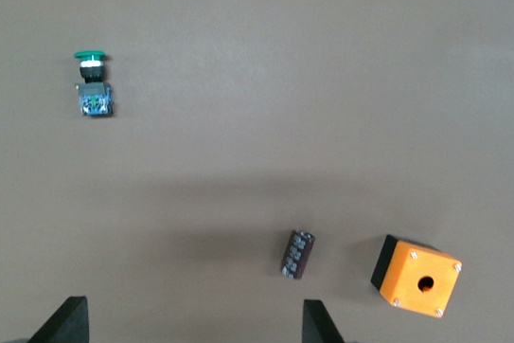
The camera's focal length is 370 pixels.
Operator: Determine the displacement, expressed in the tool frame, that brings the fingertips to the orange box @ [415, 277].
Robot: right by 255 mm; down by 102 mm; forward by 281 mm
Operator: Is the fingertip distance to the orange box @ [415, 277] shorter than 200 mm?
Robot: no
